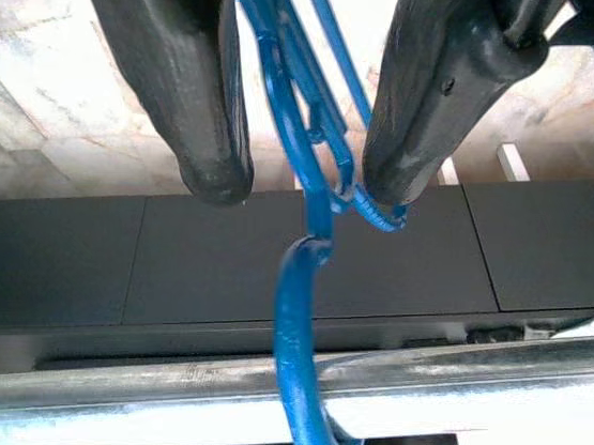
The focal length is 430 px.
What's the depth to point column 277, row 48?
0.089 m
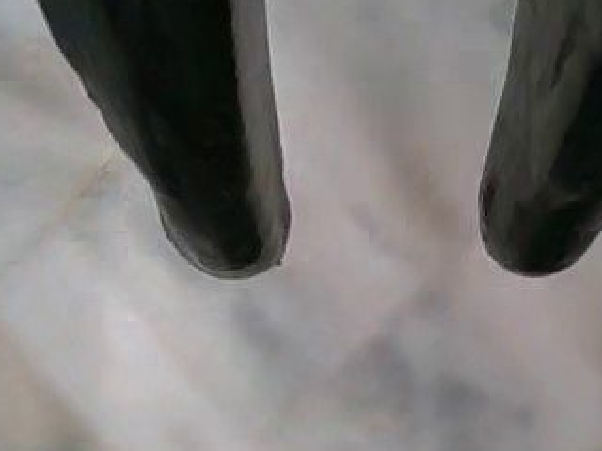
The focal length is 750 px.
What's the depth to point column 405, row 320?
0.728 m
